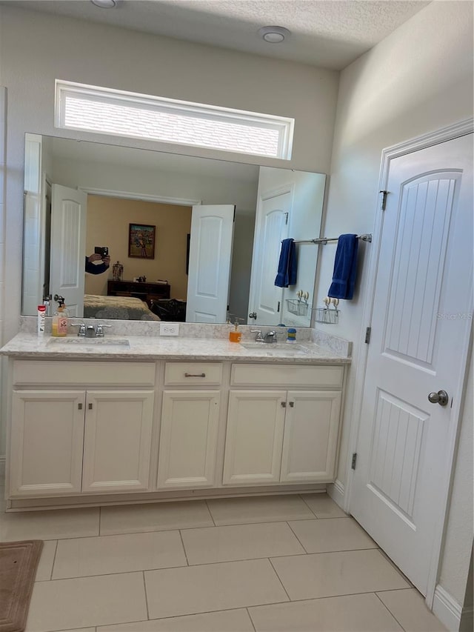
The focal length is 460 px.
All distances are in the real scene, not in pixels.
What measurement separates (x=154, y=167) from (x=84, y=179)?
1.42 ft

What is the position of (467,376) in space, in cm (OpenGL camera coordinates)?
(95, -25, -189)

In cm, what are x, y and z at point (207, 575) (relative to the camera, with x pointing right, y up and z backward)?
(-14, -120, -213)

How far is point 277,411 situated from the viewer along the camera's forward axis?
9.09ft

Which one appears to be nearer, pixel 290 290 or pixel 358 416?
pixel 358 416

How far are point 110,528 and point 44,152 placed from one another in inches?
85.5

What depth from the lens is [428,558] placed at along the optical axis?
2068mm

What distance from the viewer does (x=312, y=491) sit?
300 cm

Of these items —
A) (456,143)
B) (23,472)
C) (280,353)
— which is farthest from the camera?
(280,353)

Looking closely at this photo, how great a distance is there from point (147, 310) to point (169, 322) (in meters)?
0.17

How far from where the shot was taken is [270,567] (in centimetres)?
223

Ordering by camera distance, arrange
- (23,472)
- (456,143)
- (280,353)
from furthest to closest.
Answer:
(280,353) > (23,472) > (456,143)

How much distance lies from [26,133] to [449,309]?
8.18 ft

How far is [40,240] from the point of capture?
109 inches

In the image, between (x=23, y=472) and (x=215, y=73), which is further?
(x=215, y=73)

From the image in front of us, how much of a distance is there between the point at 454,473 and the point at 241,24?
2.54 meters

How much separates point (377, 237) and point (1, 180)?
2201 millimetres

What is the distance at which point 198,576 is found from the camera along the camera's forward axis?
2.12m

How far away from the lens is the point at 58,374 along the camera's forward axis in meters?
2.40

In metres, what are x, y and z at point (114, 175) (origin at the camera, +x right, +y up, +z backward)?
(-0.76, 0.87, -2.85)

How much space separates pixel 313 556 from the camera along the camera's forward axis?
2350mm

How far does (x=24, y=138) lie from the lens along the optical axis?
269cm

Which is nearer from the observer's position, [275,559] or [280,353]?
[275,559]
